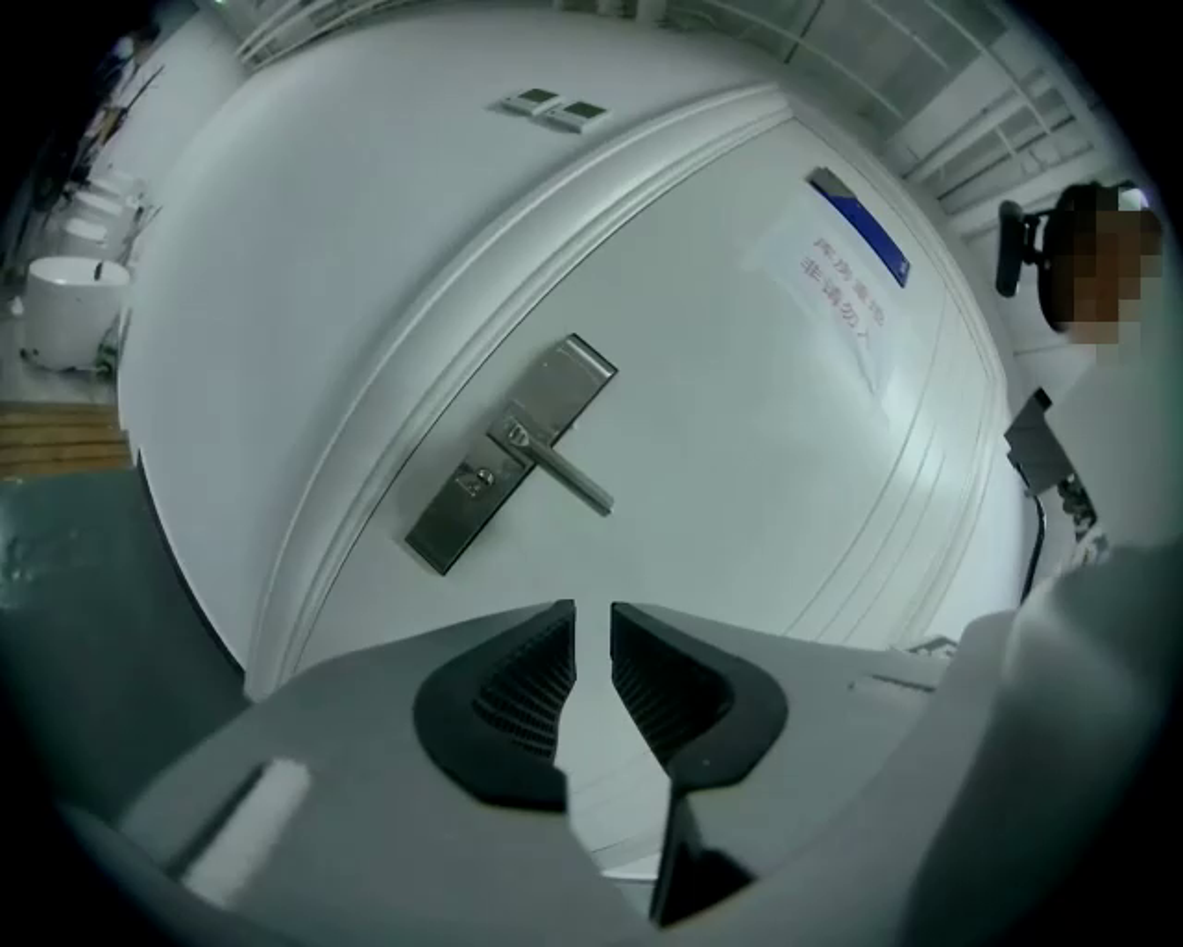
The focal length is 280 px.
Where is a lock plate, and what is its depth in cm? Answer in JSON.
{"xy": [573, 372], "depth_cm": 26.0}
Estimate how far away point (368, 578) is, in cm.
27.0
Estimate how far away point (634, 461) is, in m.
0.270
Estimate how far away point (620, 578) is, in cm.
27.5
